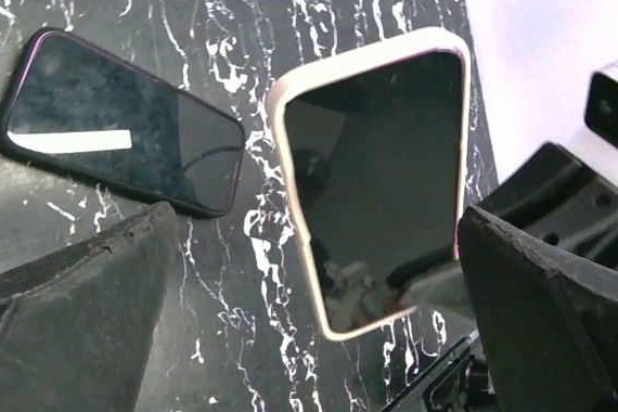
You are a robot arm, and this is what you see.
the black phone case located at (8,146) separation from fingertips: 18.0 centimetres.
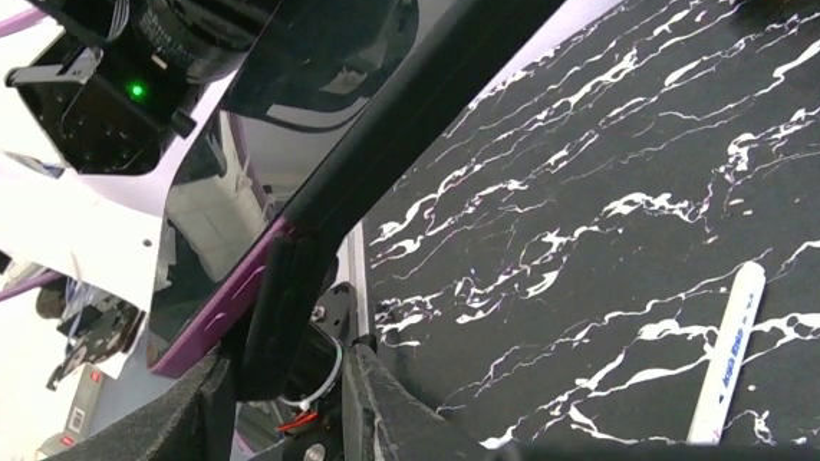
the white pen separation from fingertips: 24.0 centimetres.
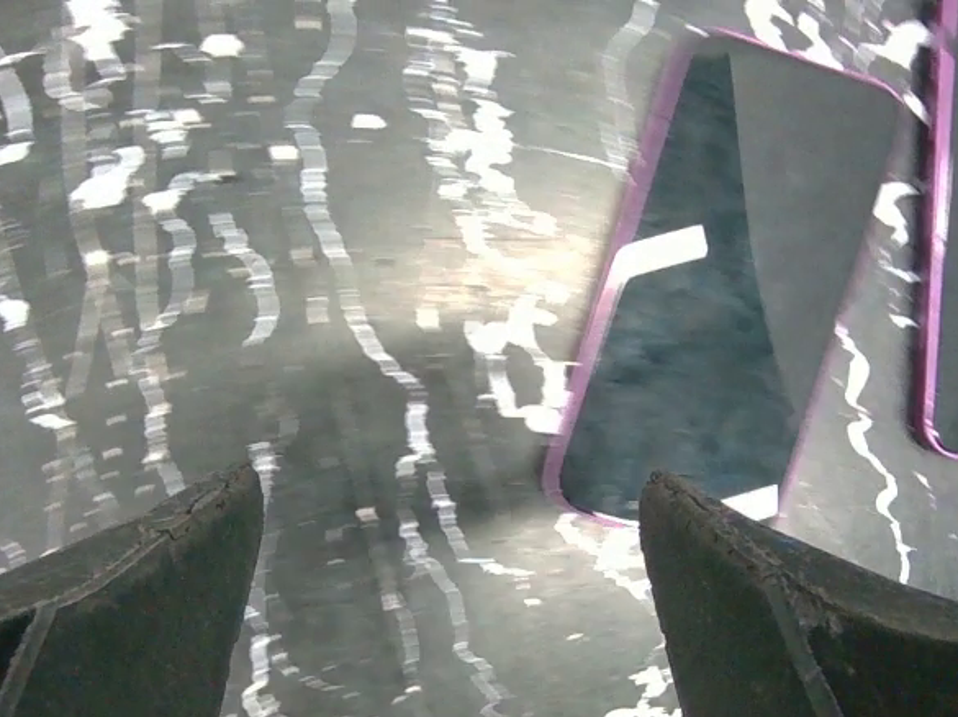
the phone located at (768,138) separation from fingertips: 14.9 centimetres.
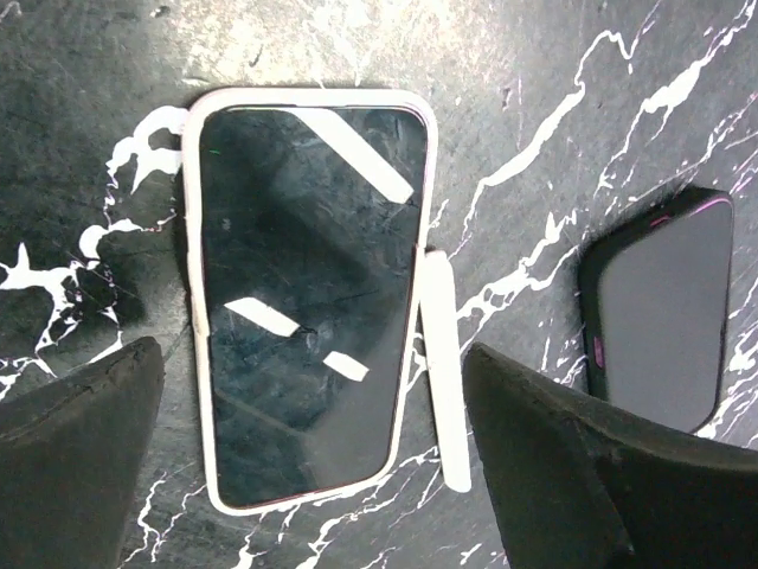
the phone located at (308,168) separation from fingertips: 5.3 centimetres.
